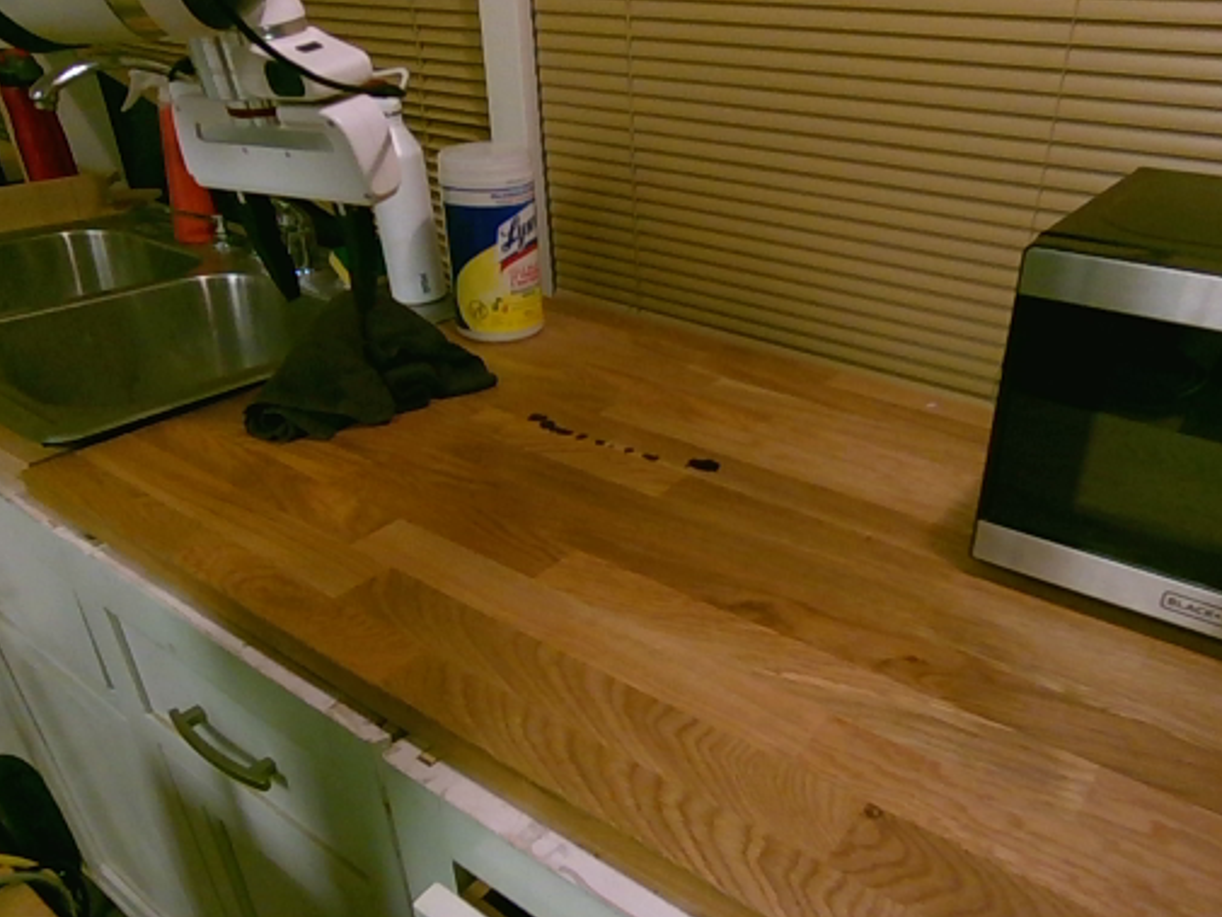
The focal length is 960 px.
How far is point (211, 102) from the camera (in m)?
0.741
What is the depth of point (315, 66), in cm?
67.4
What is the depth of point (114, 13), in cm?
58.9
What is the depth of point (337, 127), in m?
0.692
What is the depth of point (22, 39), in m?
0.609
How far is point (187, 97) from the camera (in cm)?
75.0
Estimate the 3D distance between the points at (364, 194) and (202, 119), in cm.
16.0
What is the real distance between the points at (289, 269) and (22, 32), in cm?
26.2
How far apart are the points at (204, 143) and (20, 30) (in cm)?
17.2
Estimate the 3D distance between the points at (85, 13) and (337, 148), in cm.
16.9
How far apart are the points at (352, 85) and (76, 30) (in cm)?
17.1
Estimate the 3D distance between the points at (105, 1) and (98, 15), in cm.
1.4
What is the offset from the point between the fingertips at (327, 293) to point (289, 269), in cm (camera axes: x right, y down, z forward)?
-3.6, -2.3, 0.6
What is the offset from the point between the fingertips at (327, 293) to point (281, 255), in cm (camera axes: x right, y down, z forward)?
-3.8, -3.3, -0.4
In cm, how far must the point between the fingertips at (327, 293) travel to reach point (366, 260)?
6.5
